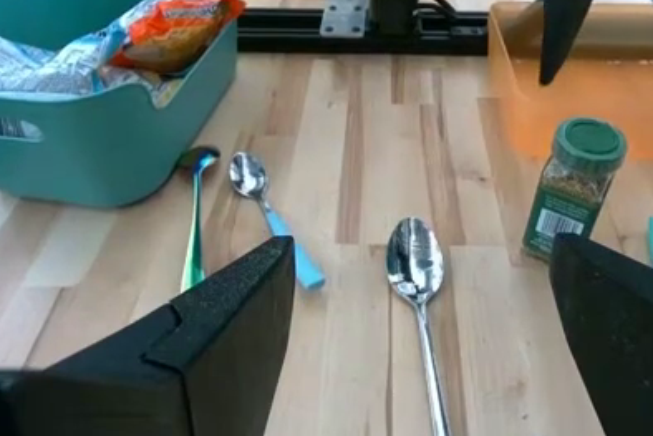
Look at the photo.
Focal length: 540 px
(1) State whether the teal bin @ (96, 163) appears left or right of the gripper. Use a full sentence.
Solution: In the photo, the teal bin is found to the left of the gripper.
(2) how far is the hand from the teal-handled spoon @ (199, 156) at the finger tips
Roughly is fine. Use a full sentence.
Solution: The separation between the fingertips and the teal-handled spoon @ (199, 156) measures 0.39 m.
(3) Give the lateral move that would center the gripper on the green lid. Roughly is fine. Use a full sentence.
Solution: Centering the tool tip on the green lid calls for a sideways translation of 0.12 m to the right.
(4) would 0.1 m of forward travel leave the gripper short of the teal bin
Solution: Yep.
(5) Report the distance the green lid lies ahead of the fingertips along the gripper's heading. Roughly is fine. Use a full sentence.
Solution: Counting only the direction the gripper points, the green lid is ahead of the jaw tips by 0.22 m.
